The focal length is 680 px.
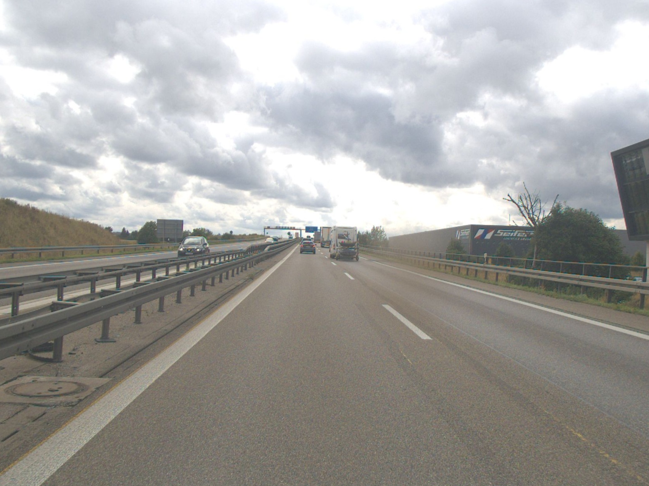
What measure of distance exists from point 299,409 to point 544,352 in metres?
4.90

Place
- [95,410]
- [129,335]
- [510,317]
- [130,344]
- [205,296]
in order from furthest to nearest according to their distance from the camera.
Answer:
[205,296] > [510,317] > [129,335] > [130,344] > [95,410]

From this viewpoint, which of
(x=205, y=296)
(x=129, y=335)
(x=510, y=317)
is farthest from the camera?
(x=205, y=296)

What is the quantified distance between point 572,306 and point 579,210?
18013 mm

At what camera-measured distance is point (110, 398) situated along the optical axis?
6.46 metres

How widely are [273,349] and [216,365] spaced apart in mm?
1383

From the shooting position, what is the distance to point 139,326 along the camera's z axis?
11892mm

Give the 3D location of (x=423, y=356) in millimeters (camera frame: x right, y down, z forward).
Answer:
(1325, 1451, 9066)

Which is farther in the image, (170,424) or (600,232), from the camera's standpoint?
(600,232)

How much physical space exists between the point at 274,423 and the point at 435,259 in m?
42.8

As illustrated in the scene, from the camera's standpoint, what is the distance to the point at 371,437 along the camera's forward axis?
5277mm

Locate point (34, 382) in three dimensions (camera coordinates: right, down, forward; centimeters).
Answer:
(-302, 139, 708)

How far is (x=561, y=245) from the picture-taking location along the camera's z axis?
109 ft

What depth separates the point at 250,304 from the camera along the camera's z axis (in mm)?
16417

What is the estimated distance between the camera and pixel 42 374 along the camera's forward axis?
761 cm

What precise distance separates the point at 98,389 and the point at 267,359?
2.37 meters

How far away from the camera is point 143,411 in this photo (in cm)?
614

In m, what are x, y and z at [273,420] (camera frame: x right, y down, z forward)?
(-0.44, 1.46, 5.84)

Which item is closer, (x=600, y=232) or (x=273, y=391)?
(x=273, y=391)

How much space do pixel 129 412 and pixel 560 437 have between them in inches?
145

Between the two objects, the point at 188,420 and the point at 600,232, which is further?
the point at 600,232

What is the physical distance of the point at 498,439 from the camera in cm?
534

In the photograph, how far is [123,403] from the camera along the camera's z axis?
640 centimetres
